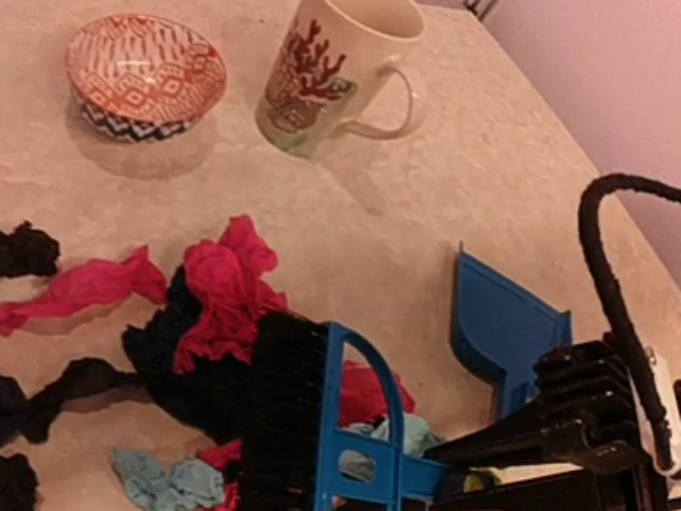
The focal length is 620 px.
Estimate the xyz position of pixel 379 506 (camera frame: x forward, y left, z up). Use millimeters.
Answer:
(239, -15, -102)

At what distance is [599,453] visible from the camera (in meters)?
0.168

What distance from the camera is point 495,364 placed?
0.439 metres

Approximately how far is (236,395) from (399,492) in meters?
0.123

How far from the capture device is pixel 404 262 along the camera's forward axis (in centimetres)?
48.8

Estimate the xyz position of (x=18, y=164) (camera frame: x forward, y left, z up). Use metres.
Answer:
(0.384, 0.220, 0.066)

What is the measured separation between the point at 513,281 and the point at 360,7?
0.264m

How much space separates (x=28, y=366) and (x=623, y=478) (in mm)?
305

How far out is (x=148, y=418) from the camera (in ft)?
1.082

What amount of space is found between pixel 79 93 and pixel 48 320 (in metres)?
0.148

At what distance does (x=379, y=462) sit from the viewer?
9.48 inches

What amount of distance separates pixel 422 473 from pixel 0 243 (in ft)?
0.890

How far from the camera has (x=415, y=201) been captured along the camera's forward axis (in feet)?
1.762

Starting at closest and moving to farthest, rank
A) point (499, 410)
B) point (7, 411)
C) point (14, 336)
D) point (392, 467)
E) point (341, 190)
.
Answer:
point (392, 467), point (7, 411), point (14, 336), point (499, 410), point (341, 190)

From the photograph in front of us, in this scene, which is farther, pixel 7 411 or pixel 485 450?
pixel 7 411

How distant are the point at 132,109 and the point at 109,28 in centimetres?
6.5

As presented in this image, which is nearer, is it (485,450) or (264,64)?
(485,450)

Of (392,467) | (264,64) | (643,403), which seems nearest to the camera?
(643,403)

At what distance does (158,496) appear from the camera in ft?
0.969

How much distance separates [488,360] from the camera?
0.439 meters

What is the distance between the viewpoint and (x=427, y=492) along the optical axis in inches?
10.05

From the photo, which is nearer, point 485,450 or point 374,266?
point 485,450

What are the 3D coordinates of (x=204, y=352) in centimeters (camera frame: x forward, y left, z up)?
(33.4, 7.5, -5.2)
